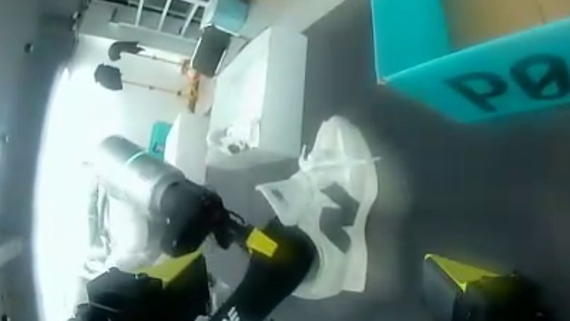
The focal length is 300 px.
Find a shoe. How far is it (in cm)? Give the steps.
Location: (339, 203)
Edge pixels: (309, 151), (358, 292)
Size in the image = sqrt((358 - 309)^2 + (292 - 151)^2) = 149 px
Physical size: about 23.2 cm
Depth = focal length * physical size / size in the image = 300 * 23.2 / 149 = 46.7 cm
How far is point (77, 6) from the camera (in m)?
3.329
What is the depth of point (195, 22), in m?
4.504
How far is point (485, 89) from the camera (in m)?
0.237
